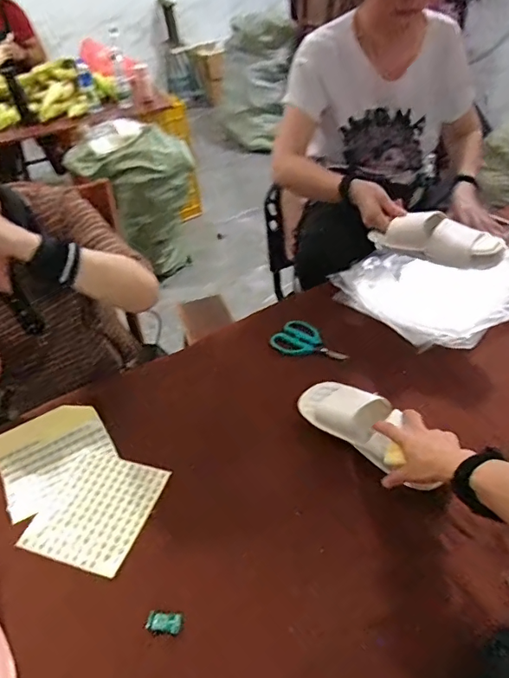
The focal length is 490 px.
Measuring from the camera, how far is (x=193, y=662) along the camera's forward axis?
1.796 ft

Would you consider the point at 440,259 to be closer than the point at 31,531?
No

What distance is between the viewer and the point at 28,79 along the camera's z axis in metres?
2.287

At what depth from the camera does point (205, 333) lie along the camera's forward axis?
1.478 meters

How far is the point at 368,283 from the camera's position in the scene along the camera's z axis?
1.027 meters

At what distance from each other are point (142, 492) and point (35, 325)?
1.473ft

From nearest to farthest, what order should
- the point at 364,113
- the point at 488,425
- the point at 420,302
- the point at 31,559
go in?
the point at 31,559
the point at 488,425
the point at 364,113
the point at 420,302

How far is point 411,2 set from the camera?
97.0cm

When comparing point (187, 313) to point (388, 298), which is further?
point (187, 313)

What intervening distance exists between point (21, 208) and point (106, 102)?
6.002 feet

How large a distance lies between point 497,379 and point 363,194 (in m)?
0.423

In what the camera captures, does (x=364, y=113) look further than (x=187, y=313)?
No

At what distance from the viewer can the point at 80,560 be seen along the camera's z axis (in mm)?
650

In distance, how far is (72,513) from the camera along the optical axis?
708mm

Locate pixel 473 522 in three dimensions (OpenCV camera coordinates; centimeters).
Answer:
(29.2, 24.6, 63.0)

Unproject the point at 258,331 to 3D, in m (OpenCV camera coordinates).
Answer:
(0.008, -0.013, 0.981)

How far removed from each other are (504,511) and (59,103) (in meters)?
2.572

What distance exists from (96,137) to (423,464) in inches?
80.39

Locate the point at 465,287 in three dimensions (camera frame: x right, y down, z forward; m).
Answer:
(0.490, -0.118, 1.133)

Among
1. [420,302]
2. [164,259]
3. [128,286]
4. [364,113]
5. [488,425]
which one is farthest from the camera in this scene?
[164,259]

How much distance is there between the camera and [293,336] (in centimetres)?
94.8

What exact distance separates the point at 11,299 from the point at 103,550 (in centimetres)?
52.2

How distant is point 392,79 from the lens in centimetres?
110.1
